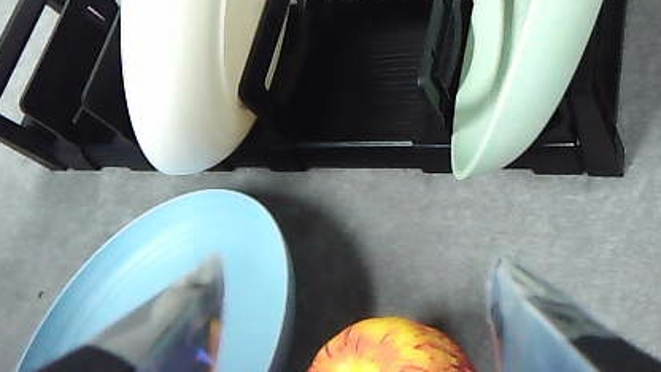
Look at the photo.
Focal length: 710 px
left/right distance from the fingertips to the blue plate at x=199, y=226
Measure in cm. left by 9.2 centimetres
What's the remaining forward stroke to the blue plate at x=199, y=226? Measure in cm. 25.5 centimetres
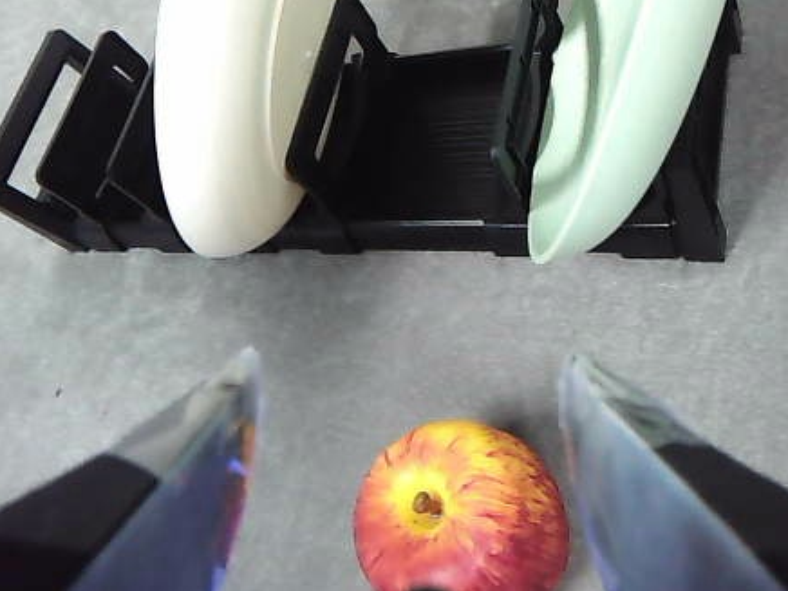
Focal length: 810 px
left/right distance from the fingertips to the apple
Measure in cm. right by 1.6 centimetres
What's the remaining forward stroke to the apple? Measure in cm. 9.8 centimetres
